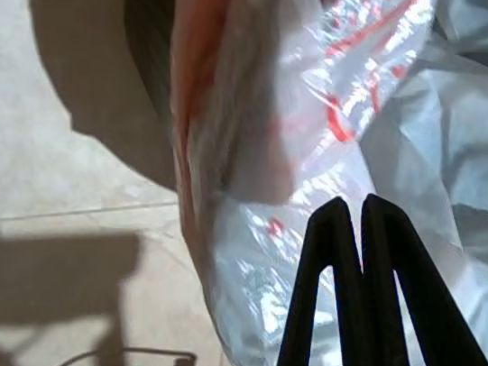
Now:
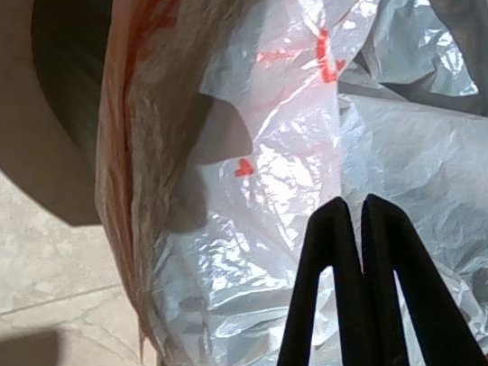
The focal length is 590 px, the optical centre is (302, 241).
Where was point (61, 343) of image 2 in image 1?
[141, 251]
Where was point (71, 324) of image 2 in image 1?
[152, 234]
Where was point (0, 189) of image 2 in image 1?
[104, 85]
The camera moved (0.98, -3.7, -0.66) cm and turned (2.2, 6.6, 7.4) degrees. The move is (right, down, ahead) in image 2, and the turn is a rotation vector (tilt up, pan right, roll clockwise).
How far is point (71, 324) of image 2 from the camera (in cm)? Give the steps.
Same point in image 1: (152, 234)
Lens distortion: small
With the camera's turn undone = (152, 234) rotated by (-2.2, -6.6, -7.4) degrees = (79, 281)
Parallax in y = 281 − 324 = -43 px
Pixels from centre = 281 − 241 = 40 px
Depth = (focal length × move down − pixels from centre × move ahead) ÷ parallax = (590 × (-3.7) − 40 × (-0.66)) ÷ (-43) = (-2183 − (-26.4)) ÷ (-43) = -2156.6 ÷ (-43) = 50.2 cm
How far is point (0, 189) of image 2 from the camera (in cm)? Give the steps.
Same point in image 1: (104, 85)
Lens distortion: small
With the camera's turn undone = (104, 85) rotated by (-2.2, -6.6, -7.4) degrees = (9, 134)
Parallax in y = 134 − 189 = -55 px
Pixels from centre = 134 − 241 = -107 px
Depth = (focal length × move down − pixels from centre × move ahead) ÷ parallax = (590 × (-3.7) − (-107) × (-0.66)) ÷ (-55) = (-2183 − 70.62) ÷ (-55) = -2253.62 ÷ (-55) = 41.0 cm
